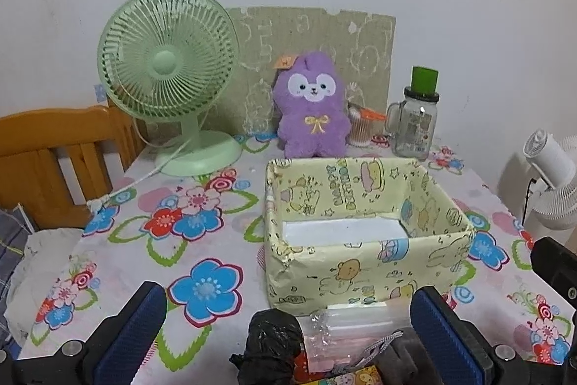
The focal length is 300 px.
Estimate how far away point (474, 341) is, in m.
0.069
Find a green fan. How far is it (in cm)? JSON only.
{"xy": [171, 75], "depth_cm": 38.3}
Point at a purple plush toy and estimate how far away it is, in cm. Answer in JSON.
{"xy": [311, 110], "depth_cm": 53.8}
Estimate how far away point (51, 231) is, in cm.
52.4
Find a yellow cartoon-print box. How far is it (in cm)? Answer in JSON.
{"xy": [363, 273], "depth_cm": 25.4}
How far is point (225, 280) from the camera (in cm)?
33.0
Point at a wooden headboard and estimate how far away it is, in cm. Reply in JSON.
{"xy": [33, 159], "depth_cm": 62.3}
